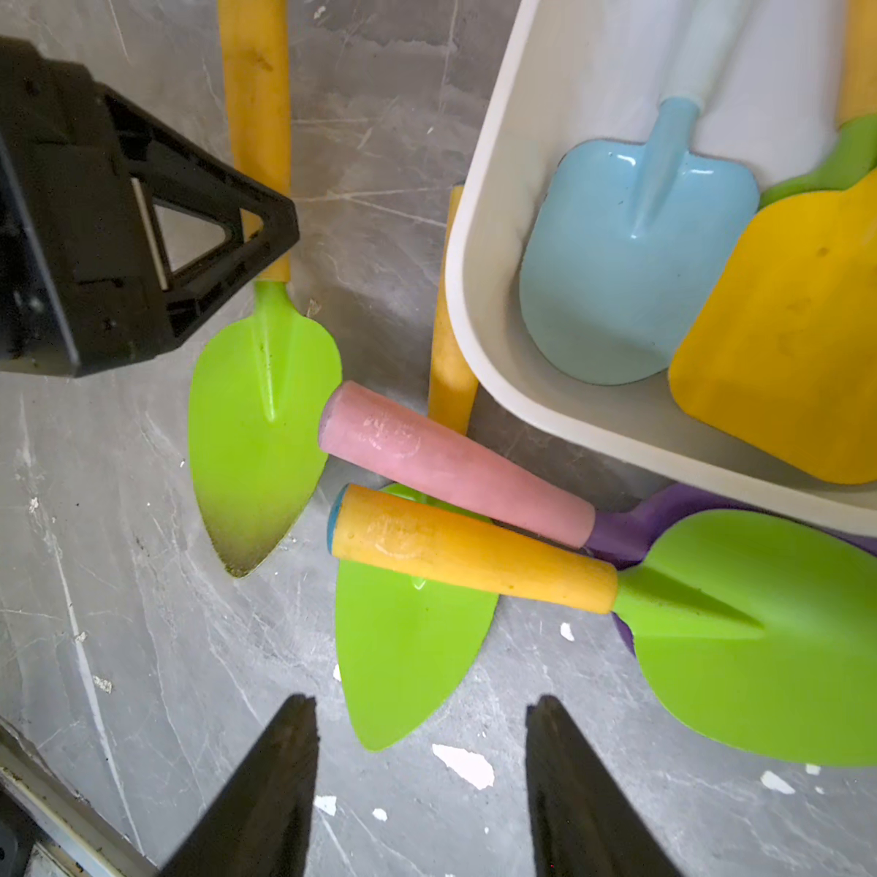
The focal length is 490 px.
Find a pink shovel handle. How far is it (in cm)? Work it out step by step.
Location: (376, 433)
Endpoints: (325, 411), (593, 523)
Size in the image = √((593 − 325)² + (523 − 411)²) = 290 px
True size ≈ 10.2 cm
Distance = focal length × true size / size in the image = 490 × 10.2 / 290 = 17.2 cm
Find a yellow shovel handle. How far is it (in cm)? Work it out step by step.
Location: (259, 65)
Endpoints: (225, 99), (289, 95)
Size in the image = √((289 − 225)² + (99 − 95)²) = 64 px
True size ≈ 2.4 cm
Distance = focal length × true size / size in the image = 490 × 2.4 / 64 = 18.4 cm
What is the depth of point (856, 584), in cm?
16.0
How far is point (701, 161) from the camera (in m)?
0.18
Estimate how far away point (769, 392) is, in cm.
16.3
